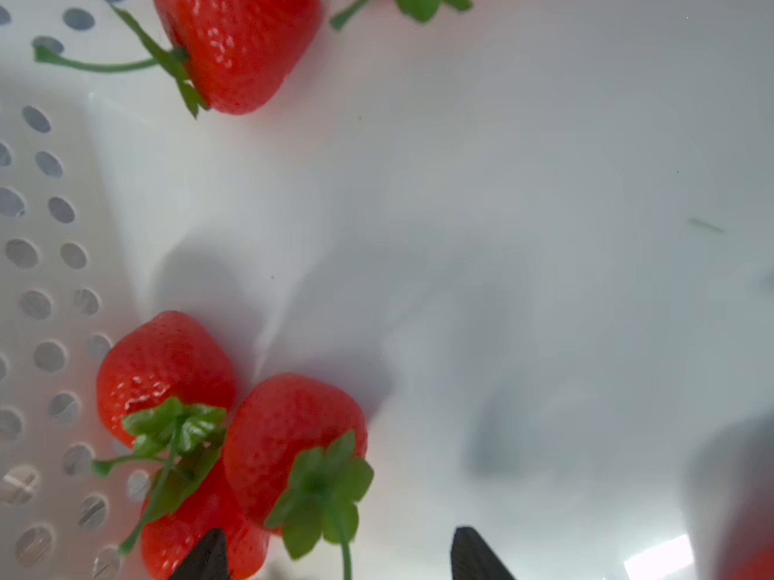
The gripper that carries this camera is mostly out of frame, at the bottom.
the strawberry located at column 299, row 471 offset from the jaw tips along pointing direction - 5 millimeters
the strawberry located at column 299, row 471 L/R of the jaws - Left
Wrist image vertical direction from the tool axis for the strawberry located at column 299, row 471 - Up
